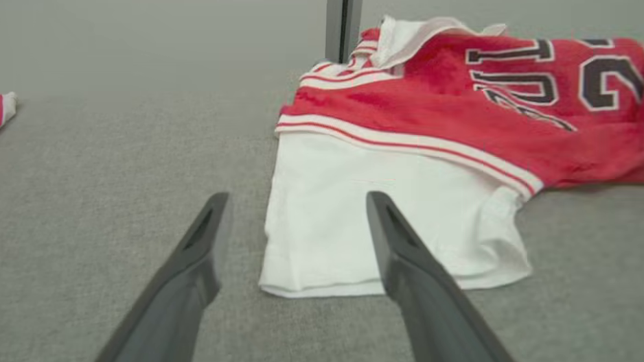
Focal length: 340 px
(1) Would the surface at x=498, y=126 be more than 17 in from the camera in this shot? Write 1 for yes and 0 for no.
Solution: 0
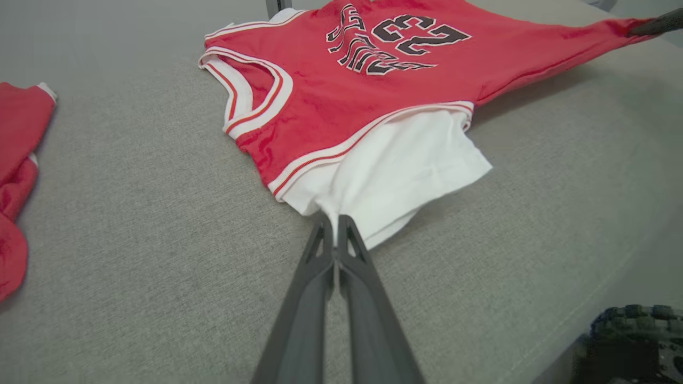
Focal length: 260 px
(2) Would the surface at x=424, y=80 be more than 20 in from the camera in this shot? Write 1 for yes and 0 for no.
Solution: 0
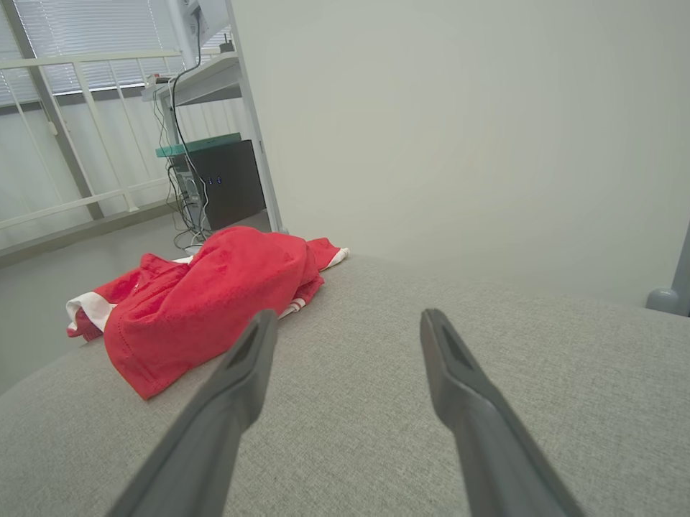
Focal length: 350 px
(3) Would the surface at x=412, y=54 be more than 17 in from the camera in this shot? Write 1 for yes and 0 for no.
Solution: 1
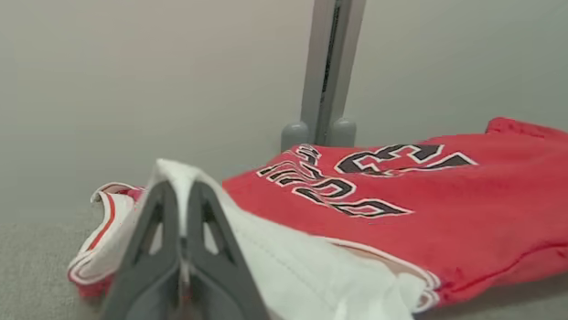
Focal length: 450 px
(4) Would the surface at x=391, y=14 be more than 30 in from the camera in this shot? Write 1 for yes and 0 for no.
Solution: 0
